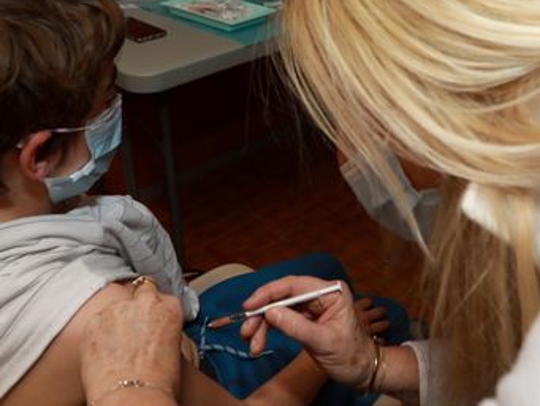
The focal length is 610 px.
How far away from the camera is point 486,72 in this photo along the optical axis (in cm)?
55

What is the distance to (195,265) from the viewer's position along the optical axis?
82.1 inches

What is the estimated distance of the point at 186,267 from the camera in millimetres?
2048

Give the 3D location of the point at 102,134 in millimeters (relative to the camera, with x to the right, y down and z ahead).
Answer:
(-226, -93, 809)

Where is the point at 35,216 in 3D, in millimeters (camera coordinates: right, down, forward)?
(-301, 17, 774)

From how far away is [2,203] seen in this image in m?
0.77

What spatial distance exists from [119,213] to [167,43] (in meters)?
0.72

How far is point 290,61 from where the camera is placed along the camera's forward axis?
697mm

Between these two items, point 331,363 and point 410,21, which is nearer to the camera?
point 410,21

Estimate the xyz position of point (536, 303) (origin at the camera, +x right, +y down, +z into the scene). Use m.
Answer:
(0.26, 0.10, 0.60)

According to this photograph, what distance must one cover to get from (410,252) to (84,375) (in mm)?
654

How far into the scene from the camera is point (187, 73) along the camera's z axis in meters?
1.38

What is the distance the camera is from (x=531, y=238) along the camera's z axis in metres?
0.56

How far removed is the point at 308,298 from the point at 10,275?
1.23ft

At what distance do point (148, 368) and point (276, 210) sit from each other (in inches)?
71.5

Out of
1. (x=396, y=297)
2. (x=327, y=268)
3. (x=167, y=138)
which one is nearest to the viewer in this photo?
(x=327, y=268)

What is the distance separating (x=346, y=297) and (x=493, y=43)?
17.1 inches

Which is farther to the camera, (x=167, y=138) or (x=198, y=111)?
(x=198, y=111)

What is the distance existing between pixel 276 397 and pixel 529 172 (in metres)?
0.47

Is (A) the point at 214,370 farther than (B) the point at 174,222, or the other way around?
(B) the point at 174,222

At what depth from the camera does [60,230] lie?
2.43 feet

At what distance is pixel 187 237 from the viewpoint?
224 cm

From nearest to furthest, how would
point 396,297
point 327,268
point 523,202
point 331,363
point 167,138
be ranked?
point 523,202
point 331,363
point 327,268
point 167,138
point 396,297
